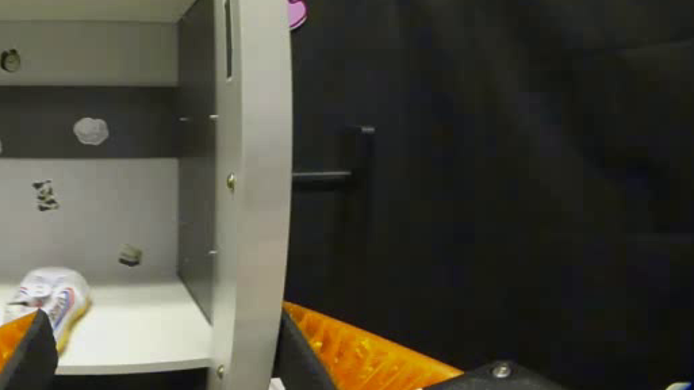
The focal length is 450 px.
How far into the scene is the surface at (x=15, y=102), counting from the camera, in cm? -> Depth: 55.0 cm.
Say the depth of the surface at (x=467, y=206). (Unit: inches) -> 43.5 in, roughly.
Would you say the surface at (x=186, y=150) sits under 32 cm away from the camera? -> No.
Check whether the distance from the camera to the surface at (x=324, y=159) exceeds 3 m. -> No.
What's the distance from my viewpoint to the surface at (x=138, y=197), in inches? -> Roughly 27.8 in.
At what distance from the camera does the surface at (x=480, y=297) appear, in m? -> Around 1.072 m.
